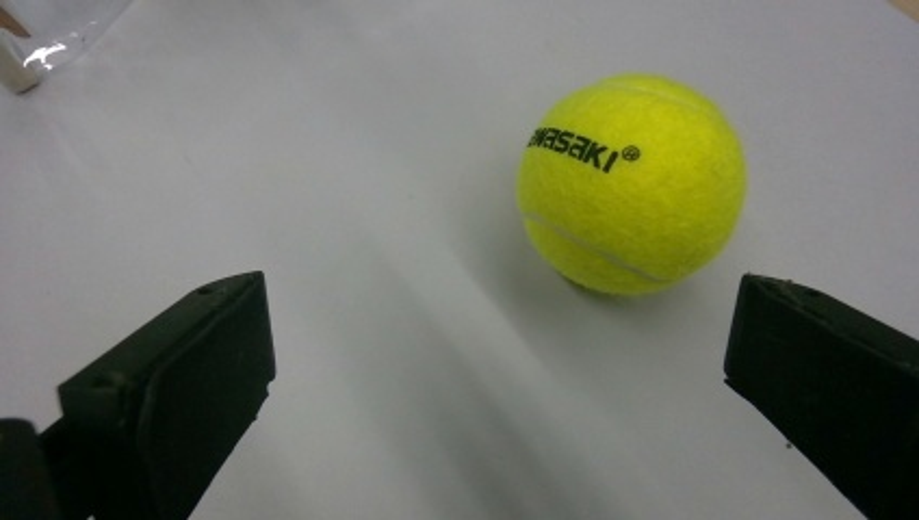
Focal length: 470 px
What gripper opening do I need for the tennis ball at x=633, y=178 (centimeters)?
6 centimeters
